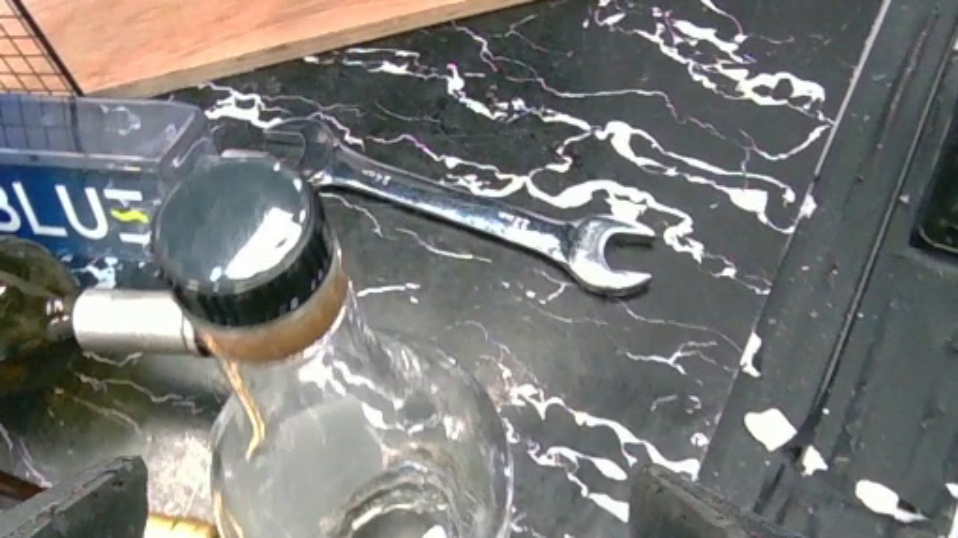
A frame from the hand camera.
(1) With the least rotation, the arm should get the bottle at (310, 430) off the edge of the image. Should the camera yaw right or left?
Solution: right
(2) To get the bottle at (310, 430) centred in the shot as soon as possible, should the camera turn right or left?
Solution: left
